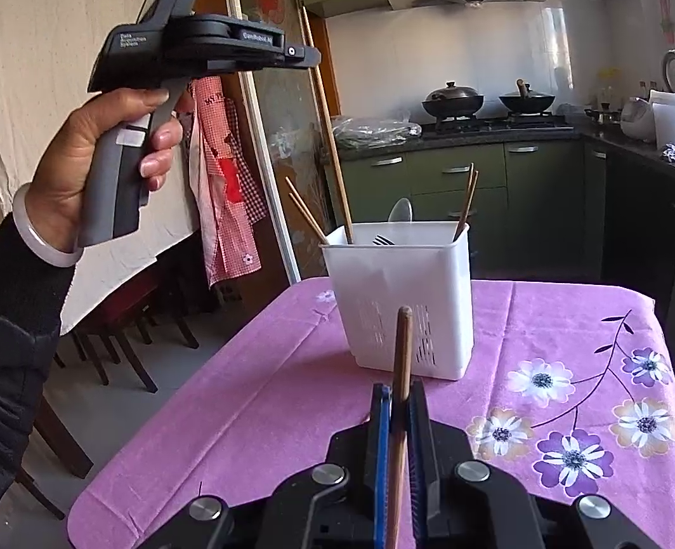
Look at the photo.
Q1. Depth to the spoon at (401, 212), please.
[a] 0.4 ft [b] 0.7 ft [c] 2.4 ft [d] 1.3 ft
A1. [d] 1.3 ft

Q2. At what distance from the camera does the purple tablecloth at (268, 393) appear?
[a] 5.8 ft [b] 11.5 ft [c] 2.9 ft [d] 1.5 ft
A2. [d] 1.5 ft

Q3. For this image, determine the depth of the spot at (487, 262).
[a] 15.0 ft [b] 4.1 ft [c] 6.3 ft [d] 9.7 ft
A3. [c] 6.3 ft

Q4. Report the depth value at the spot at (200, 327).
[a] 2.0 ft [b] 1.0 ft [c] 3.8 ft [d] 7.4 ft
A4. [d] 7.4 ft

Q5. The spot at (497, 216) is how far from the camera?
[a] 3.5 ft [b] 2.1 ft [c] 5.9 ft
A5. [c] 5.9 ft

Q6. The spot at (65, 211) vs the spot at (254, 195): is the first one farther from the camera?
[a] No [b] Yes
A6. [a] No

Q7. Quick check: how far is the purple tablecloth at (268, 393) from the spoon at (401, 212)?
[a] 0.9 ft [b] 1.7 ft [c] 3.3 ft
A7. [a] 0.9 ft

